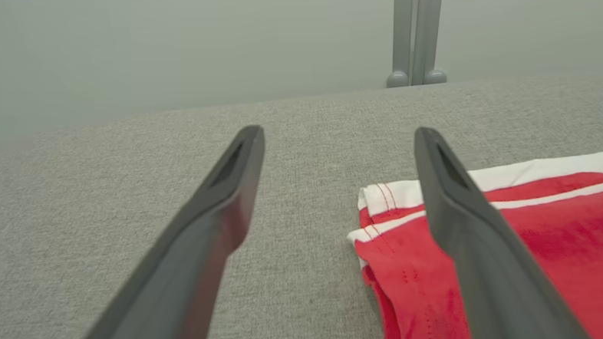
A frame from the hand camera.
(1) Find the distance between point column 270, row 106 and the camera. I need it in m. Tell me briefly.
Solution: Depth: 0.356 m.
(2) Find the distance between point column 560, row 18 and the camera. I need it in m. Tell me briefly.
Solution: Depth: 0.589 m.
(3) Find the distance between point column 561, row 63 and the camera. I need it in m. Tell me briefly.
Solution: Depth: 0.642 m.
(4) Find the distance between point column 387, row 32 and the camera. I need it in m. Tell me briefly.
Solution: Depth: 0.613 m.
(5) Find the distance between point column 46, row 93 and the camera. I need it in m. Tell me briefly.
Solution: Depth: 0.671 m.
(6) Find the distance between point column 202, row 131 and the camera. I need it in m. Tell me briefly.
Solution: Depth: 0.331 m.
